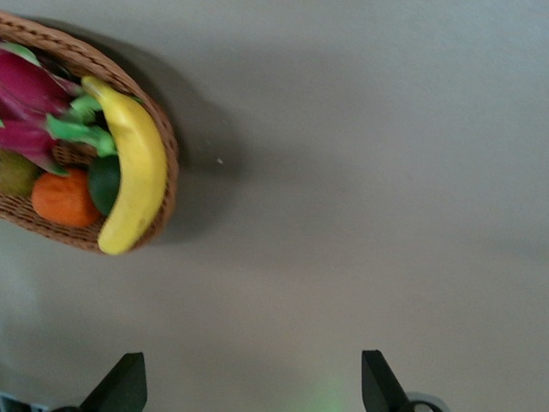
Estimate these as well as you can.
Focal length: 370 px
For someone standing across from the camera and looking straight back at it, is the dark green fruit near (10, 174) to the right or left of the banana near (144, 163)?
Right.
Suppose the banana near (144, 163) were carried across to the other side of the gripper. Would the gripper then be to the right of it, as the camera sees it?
No.
